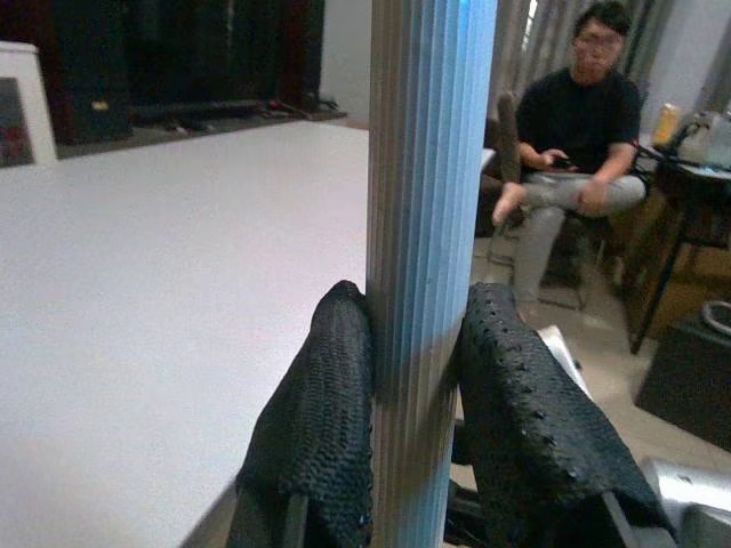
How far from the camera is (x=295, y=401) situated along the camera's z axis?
6.5 centimetres

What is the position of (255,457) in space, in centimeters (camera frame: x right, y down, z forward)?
(-1.4, 2.4, 6.0)

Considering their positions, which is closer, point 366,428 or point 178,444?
point 366,428

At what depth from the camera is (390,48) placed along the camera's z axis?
7.2cm

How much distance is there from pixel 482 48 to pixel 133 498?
28.9 centimetres

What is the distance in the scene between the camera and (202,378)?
1.155ft

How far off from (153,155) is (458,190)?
96.7 centimetres

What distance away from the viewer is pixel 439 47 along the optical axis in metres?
0.07

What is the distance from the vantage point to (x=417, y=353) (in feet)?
0.28

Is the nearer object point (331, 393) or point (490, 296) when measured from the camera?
point (331, 393)

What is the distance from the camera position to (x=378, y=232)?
0.08 metres

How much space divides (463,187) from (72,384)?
0.35 meters

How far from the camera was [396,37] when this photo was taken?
0.07 metres

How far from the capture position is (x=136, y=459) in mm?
282

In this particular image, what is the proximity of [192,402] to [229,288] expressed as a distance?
0.16 meters

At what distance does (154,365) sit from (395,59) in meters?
0.35

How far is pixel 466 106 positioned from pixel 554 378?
0.143 ft

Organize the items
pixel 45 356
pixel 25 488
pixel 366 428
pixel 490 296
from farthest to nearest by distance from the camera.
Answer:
1. pixel 45 356
2. pixel 25 488
3. pixel 490 296
4. pixel 366 428

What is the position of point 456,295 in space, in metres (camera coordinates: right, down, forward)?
(0.016, 0.004, 0.085)

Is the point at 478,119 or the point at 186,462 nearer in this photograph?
the point at 478,119

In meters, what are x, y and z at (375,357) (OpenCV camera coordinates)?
(0.002, 0.017, 0.092)

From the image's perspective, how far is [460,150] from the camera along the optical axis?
0.07 meters

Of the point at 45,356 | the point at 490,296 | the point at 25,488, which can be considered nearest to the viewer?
the point at 490,296
